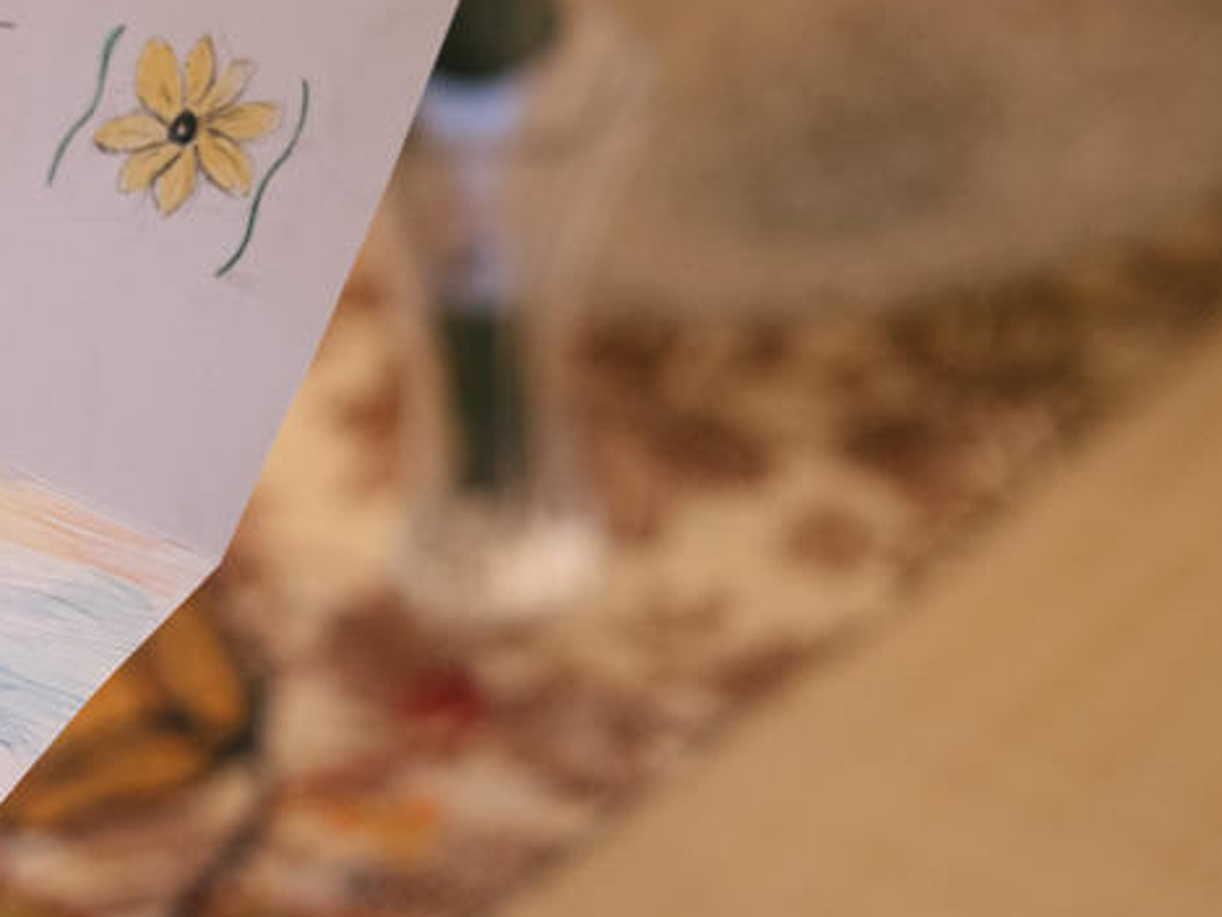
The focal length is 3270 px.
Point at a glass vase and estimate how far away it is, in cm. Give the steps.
Location: (511, 319)
Opposite edges: (485, 616), (574, 11)
Span in the image = √((574 - 485)² + (616 - 11)²) = 612 px
Real span ≈ 17.0 cm
Distance from the camera = focal length × real span / span in the image = 3270 × 17.0 / 612 = 90.8 cm
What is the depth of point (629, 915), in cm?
78.3
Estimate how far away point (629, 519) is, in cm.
93.5
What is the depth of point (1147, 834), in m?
0.765
